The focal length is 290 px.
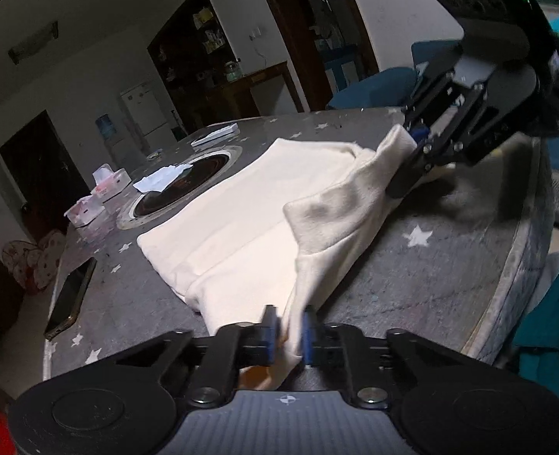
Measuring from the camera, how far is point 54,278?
248.8 cm

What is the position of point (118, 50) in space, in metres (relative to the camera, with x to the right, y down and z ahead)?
(-2.742, -3.035, 3.619)

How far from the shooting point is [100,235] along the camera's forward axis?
0.537m

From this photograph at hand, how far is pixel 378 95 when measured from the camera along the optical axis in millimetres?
1274

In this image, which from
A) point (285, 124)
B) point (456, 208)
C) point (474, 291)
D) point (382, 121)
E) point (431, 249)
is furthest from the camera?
point (285, 124)

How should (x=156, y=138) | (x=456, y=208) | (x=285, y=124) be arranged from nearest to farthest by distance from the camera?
(x=456, y=208) < (x=285, y=124) < (x=156, y=138)

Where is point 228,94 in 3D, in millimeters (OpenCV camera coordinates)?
(-427, -1099, 2170)

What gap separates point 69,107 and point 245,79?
11.093ft

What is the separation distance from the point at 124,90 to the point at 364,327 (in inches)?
189.93

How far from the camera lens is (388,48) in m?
1.640

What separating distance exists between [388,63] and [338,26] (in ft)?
7.298

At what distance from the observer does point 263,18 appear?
2.200m

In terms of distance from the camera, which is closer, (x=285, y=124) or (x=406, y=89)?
(x=285, y=124)

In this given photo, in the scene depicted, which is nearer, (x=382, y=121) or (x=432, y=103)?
(x=432, y=103)

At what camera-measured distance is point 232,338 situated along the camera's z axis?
0.298ft

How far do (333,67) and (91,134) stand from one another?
3787 mm

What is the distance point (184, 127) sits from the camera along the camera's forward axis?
14.530 feet

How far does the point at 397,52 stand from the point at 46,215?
495.6 centimetres

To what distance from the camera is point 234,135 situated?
0.746 m

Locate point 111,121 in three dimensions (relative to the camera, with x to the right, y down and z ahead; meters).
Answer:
(-2.777, -1.785, 3.932)

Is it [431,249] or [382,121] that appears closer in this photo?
[431,249]

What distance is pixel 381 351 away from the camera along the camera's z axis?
86 mm

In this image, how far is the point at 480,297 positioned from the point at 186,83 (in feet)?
15.823
